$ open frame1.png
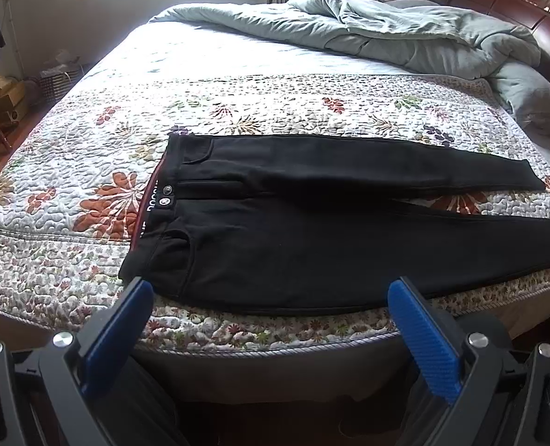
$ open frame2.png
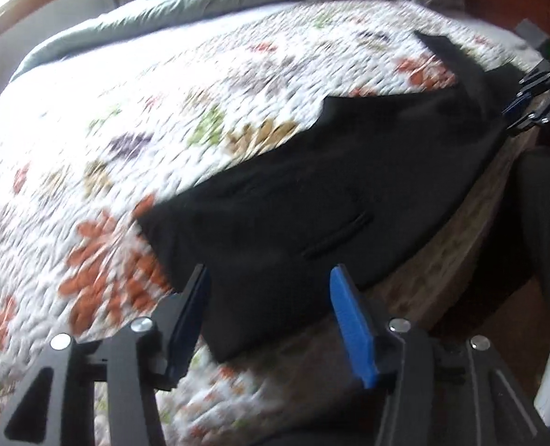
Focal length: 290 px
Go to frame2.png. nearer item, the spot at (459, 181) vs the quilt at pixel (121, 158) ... spot at (459, 181)
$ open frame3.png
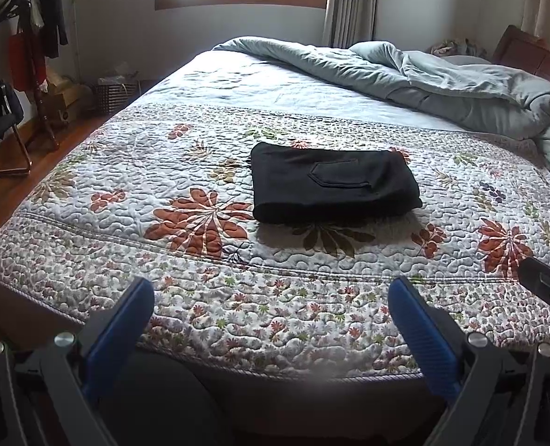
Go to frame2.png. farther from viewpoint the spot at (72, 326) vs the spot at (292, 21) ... spot at (292, 21)
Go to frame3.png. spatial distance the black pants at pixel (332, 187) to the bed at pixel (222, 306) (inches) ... 11
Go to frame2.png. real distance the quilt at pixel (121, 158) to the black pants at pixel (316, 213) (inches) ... 12
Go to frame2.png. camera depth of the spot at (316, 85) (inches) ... 17
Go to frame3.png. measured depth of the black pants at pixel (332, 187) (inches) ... 19
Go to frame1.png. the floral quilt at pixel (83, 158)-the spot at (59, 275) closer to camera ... spot at (59, 275)
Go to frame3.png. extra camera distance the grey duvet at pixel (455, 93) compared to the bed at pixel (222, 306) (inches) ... 21
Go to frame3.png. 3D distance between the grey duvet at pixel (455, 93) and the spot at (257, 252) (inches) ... 40
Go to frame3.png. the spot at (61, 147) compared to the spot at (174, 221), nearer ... spot at (174, 221)
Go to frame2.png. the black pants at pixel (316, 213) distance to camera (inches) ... 11
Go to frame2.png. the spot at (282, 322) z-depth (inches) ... 8
